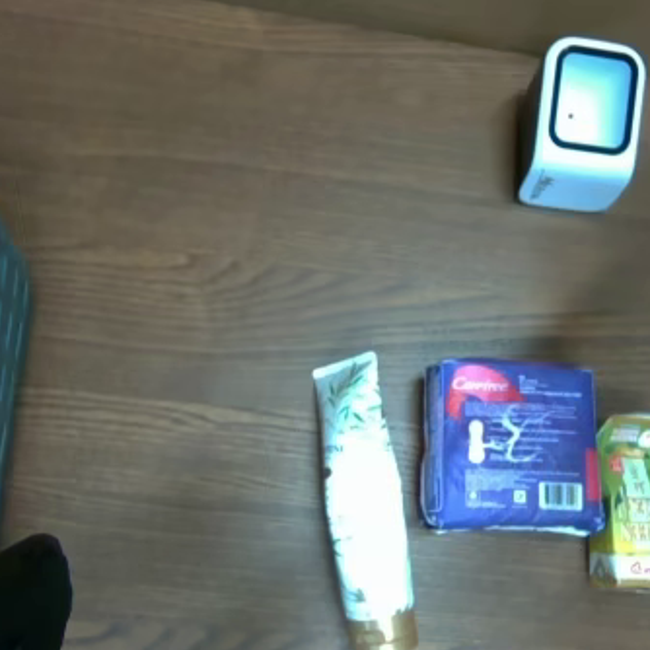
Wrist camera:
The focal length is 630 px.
### how far is the tube off the gripper centerline, left or right (centimetres)? Reply in plain English.
Around 2.3 centimetres to the left.

### How deep is the tube relative to the fingertips, in the gripper's pointing direction (centimetres)? Reply in plain English.
Something like 29.7 centimetres.

### Could you estimate how far the tissue pack at 510,460 is from the camera (centimetres)? Reply in plain English.
Roughly 45.7 centimetres from the viewpoint.

### Please say whether the tissue pack at 510,460 lies to the right of the robot's hand.
yes

